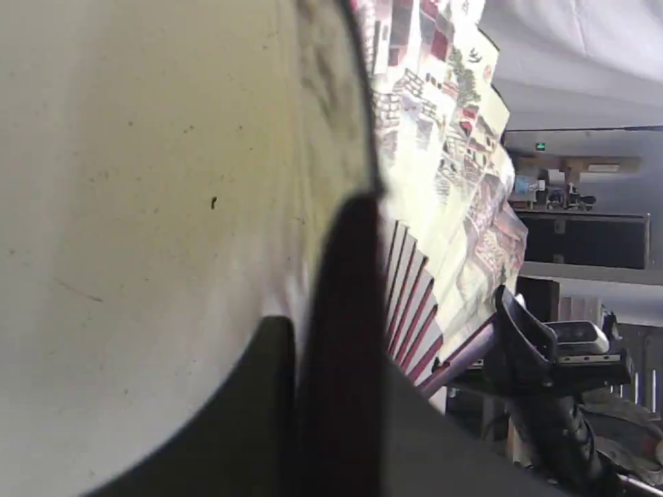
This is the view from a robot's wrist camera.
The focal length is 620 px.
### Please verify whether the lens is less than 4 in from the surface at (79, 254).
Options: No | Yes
No

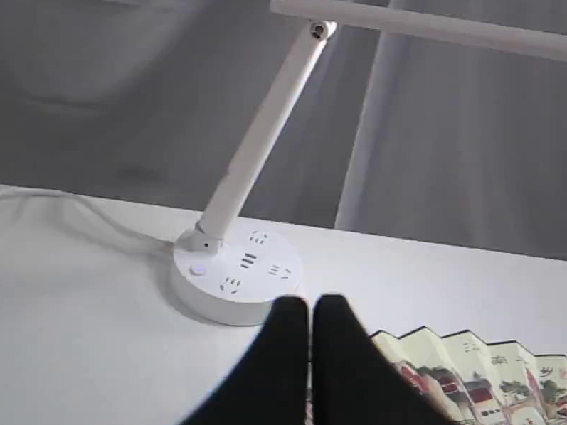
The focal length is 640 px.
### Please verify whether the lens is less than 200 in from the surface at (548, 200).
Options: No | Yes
Yes

